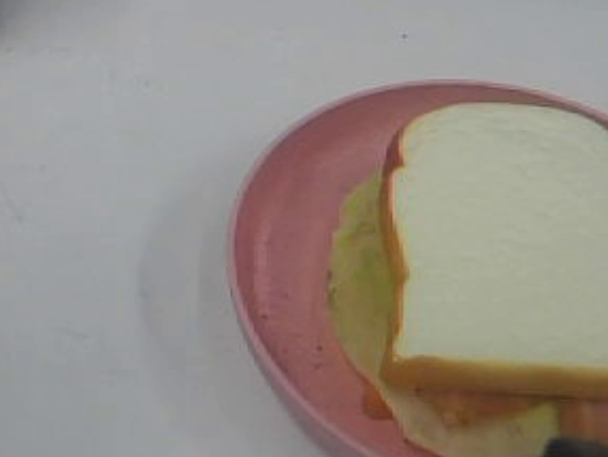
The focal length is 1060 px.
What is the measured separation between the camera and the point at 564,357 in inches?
14.70

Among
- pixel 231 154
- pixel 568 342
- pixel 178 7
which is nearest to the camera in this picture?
pixel 568 342

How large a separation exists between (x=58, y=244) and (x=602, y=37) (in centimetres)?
30.5

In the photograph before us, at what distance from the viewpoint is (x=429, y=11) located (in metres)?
0.575

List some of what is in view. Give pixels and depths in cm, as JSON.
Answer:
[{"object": "sandwich", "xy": [521, 270], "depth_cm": 39.4}, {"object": "pink plate", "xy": [274, 285], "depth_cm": 43.0}]

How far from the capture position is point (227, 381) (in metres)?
0.409

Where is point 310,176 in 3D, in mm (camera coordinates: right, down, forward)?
(3, -23, 462)

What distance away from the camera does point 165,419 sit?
1.297 feet

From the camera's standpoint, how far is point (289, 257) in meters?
0.438

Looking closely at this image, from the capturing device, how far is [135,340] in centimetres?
41.8

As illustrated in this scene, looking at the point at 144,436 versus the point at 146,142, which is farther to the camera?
the point at 146,142

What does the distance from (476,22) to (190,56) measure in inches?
6.02

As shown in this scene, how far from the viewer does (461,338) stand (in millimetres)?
373

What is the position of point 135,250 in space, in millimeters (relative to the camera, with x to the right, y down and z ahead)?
(-72, 10, 449)

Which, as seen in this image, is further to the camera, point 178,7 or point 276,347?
point 178,7

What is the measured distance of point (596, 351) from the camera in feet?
1.235

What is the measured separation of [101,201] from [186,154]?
0.048m

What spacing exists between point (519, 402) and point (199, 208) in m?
0.163
